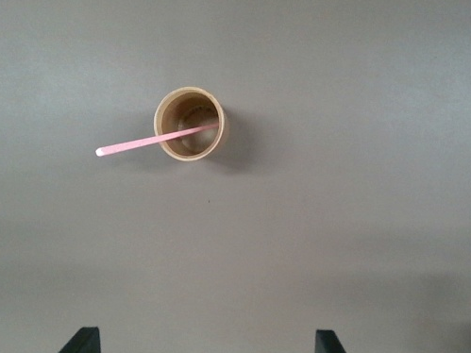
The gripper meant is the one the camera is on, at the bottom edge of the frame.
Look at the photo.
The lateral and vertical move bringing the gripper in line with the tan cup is 4.6 centimetres left and 15.2 centimetres up.
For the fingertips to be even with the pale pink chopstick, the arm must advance 22.1 centimetres.
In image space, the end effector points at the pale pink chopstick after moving up.
